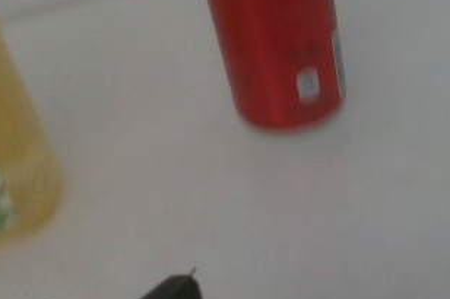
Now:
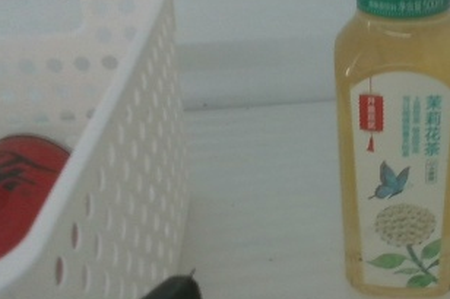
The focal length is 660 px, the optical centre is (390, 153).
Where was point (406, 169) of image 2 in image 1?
out of view
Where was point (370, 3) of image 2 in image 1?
out of view
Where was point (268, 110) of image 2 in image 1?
out of view
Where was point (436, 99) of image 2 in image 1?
out of view
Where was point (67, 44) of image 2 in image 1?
out of view
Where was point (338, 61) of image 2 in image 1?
out of view
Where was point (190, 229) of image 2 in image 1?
out of view
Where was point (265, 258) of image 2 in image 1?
out of view
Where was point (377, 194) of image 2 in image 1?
out of view
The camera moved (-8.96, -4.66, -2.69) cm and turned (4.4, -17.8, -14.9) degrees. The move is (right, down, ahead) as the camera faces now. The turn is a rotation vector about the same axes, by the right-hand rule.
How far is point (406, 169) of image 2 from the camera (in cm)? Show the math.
In image 1: out of view, so can't triangulate
Depth by eye ≈ 28.7 cm
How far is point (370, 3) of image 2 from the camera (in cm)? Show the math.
In image 1: out of view, so can't triangulate
Depth by eye ≈ 25.5 cm
